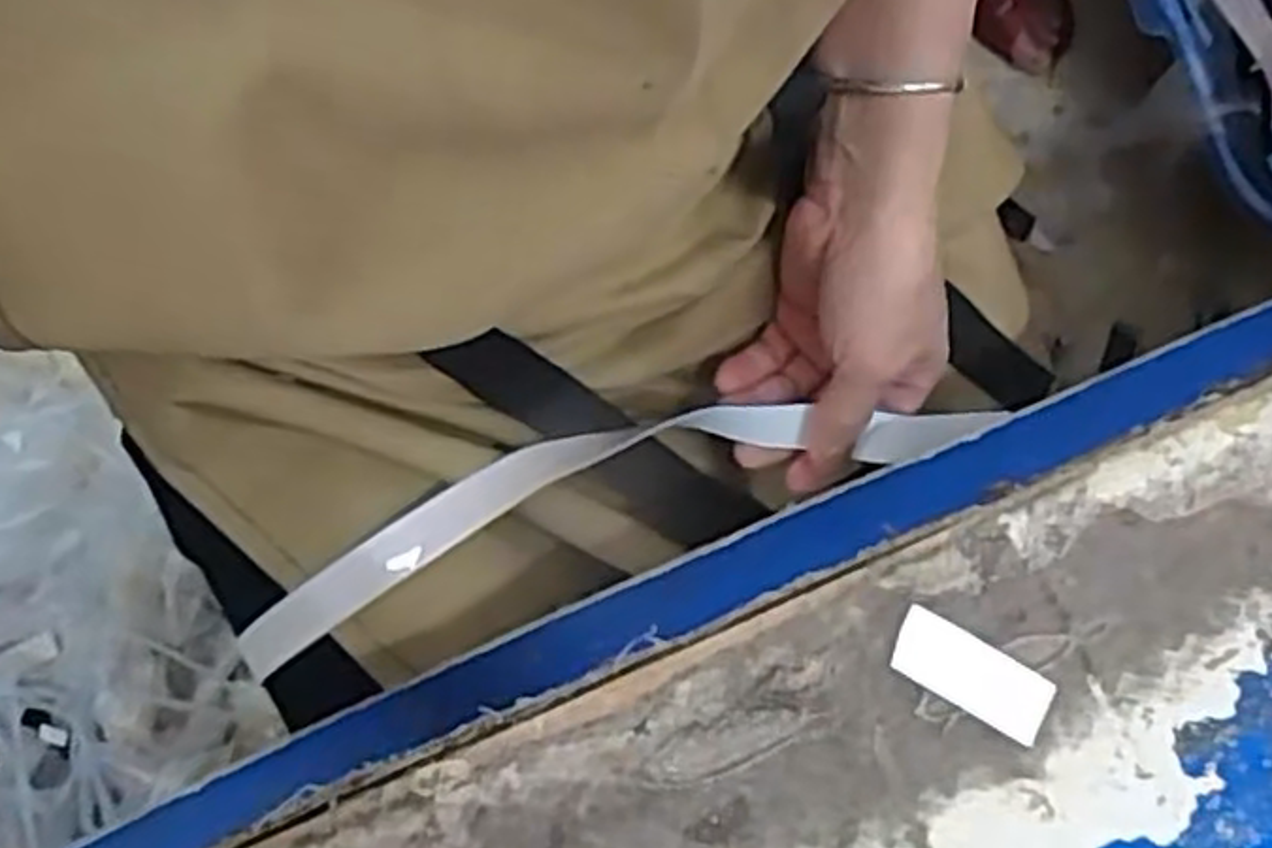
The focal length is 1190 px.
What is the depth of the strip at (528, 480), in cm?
46.6
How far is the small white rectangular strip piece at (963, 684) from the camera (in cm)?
34.4
